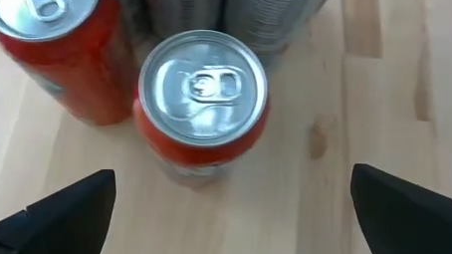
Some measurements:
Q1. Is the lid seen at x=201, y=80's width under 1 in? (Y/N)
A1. N

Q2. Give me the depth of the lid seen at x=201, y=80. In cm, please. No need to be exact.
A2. Estimated at 14 cm.

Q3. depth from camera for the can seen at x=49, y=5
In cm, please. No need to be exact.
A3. 15 cm.

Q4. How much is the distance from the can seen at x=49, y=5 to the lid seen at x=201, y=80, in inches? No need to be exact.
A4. 3 in or so.

